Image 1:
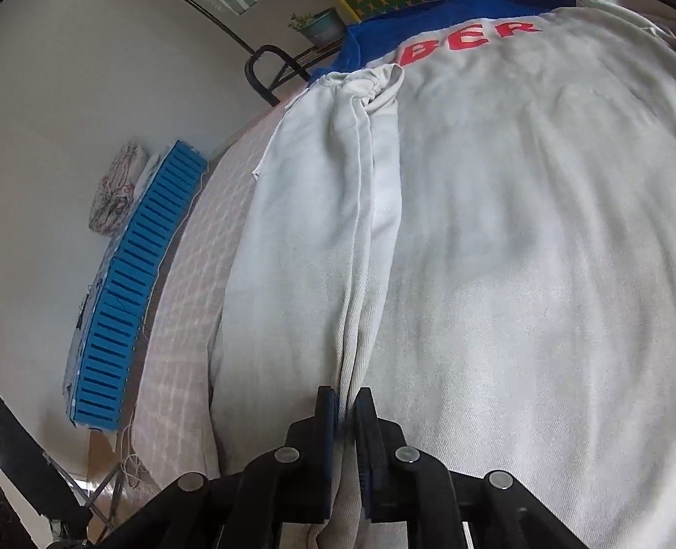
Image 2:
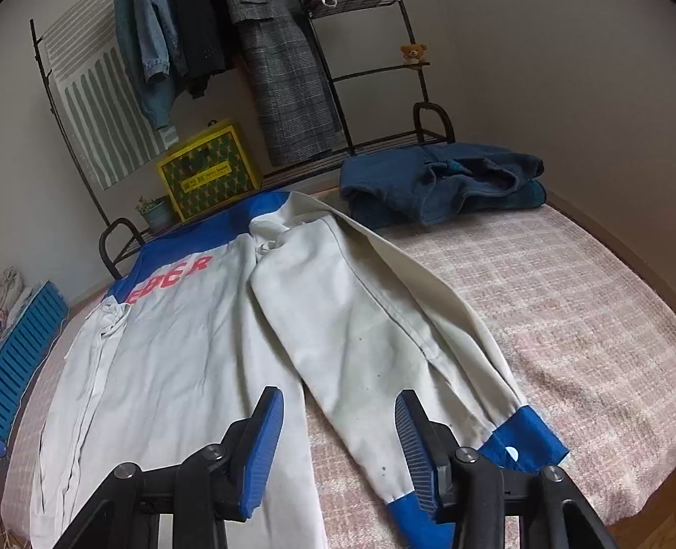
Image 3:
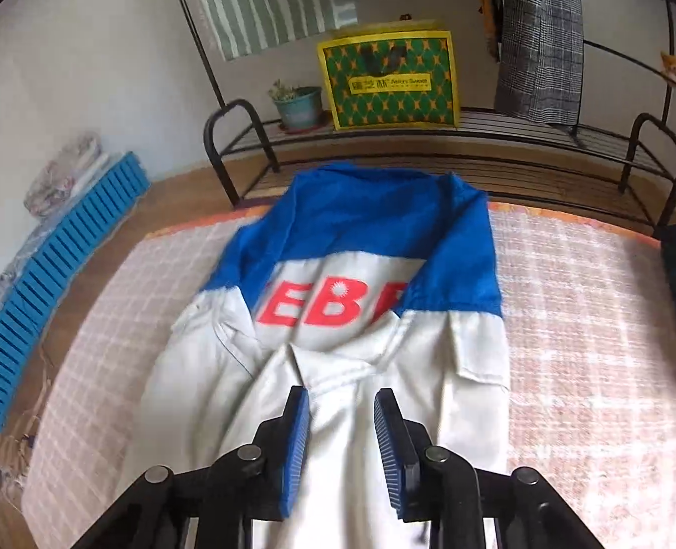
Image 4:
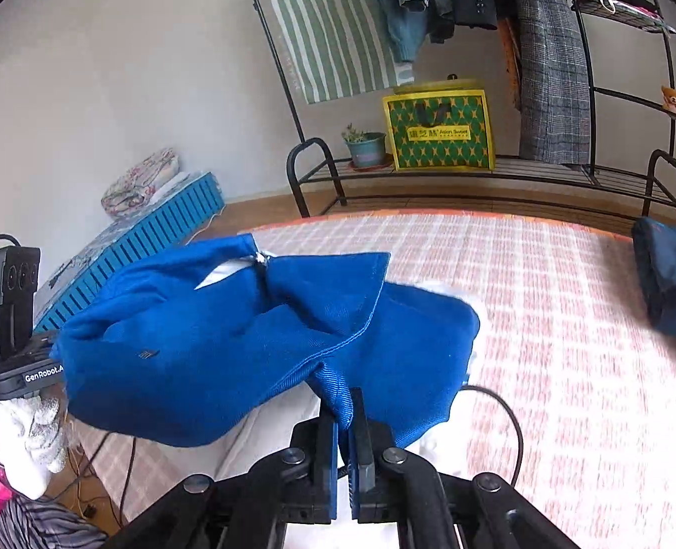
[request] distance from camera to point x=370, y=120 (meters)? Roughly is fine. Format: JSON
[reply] {"estimate_m": 1.34}
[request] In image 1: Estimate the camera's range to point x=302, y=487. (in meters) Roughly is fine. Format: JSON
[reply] {"estimate_m": 0.06}
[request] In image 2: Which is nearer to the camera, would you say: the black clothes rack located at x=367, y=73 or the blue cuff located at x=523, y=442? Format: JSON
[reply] {"estimate": "blue cuff"}
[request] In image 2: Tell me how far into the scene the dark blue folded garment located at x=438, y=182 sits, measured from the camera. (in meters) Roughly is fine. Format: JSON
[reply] {"estimate_m": 0.40}
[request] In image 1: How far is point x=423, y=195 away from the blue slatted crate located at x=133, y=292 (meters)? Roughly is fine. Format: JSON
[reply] {"estimate_m": 1.71}
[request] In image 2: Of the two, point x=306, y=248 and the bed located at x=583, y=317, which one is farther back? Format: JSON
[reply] {"estimate": "point x=306, y=248"}
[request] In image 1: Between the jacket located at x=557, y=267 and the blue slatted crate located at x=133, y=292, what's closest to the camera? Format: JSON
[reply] {"estimate": "jacket"}
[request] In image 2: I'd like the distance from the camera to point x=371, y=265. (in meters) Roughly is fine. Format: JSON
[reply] {"estimate_m": 0.36}
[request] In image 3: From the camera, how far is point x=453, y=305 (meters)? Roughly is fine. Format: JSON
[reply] {"estimate_m": 0.20}
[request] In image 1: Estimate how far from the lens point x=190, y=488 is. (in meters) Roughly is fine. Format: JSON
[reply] {"estimate_m": 0.05}
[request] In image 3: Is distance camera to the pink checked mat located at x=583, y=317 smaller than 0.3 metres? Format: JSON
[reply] {"estimate": true}
